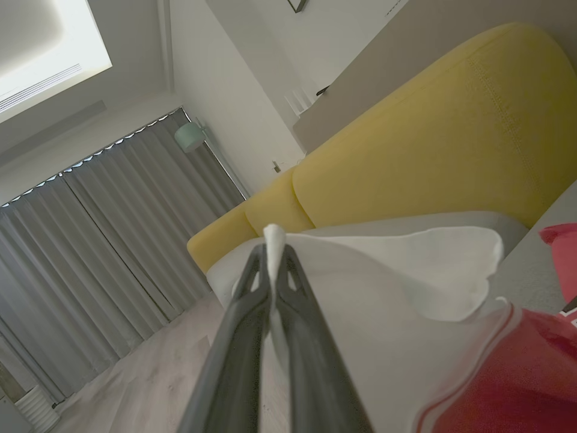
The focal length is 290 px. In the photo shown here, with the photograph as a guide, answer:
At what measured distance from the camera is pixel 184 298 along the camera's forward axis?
3263 mm

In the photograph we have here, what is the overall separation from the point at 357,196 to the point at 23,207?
3458 millimetres

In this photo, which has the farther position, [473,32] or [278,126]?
[278,126]

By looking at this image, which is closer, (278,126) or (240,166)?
(278,126)

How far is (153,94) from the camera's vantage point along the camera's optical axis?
332.0 cm

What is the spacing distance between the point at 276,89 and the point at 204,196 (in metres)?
1.946

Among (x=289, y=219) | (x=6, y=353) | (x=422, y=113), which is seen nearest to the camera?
(x=422, y=113)

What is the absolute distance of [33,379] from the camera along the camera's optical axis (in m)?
2.617

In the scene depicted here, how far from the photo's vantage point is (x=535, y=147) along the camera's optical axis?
61.1 centimetres

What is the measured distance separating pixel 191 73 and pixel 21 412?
309.2 cm

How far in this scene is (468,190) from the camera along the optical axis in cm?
73.4

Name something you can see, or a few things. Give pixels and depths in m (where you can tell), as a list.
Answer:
- garment [548,373]
- yellow backrest [428,138]: 0.751 m

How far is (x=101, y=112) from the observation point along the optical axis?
297.9 cm

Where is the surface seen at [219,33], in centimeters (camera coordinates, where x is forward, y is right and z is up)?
(184.6, -43.2, 115.1)

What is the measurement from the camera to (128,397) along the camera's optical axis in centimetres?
182.5

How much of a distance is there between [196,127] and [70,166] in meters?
1.438

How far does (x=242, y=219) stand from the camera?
8.776 ft

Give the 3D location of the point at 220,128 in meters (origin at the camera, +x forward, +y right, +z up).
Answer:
(2.868, -0.667, 0.855)
